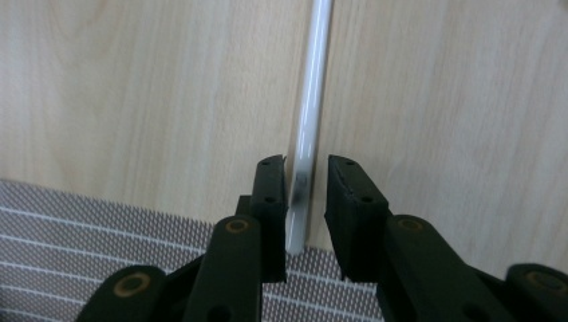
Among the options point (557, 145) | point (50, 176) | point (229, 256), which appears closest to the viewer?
point (229, 256)

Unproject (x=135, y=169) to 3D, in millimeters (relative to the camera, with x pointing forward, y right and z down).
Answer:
(128, -65, 4)

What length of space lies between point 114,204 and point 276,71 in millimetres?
94

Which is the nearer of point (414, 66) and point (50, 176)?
point (414, 66)

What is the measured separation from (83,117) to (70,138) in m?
0.01

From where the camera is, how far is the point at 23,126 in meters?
0.13

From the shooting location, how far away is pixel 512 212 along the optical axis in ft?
0.36

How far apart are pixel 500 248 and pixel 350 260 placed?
0.257 feet

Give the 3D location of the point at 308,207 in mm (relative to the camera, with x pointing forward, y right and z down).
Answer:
(116, 10, 19)

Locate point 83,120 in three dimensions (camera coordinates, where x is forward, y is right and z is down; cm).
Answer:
(12.9, -8.9, -1.8)

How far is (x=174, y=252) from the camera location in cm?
13.0

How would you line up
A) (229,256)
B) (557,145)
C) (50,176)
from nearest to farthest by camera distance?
(229,256) → (557,145) → (50,176)

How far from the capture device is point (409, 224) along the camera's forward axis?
7.0 cm

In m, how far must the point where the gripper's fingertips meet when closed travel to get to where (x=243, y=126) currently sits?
0.04

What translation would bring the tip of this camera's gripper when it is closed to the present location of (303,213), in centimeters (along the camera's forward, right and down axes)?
(0.8, -0.2, 1.5)

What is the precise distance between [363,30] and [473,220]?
0.09 metres

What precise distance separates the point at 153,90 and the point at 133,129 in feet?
0.06

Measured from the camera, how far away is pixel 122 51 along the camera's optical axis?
0.12m

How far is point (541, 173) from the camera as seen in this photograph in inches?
4.28

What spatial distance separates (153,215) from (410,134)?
114 millimetres

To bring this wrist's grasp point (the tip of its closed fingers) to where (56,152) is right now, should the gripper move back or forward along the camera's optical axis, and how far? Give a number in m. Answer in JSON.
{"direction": "forward", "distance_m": 0.020}

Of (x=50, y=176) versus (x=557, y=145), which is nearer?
(x=557, y=145)

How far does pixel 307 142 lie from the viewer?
0.386 ft

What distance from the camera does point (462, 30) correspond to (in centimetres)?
10.7

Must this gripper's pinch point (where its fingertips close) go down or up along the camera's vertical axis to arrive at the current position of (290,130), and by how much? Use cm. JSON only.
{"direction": "up", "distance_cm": 1.9}

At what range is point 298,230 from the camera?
0.398 feet

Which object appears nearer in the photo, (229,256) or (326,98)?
(229,256)
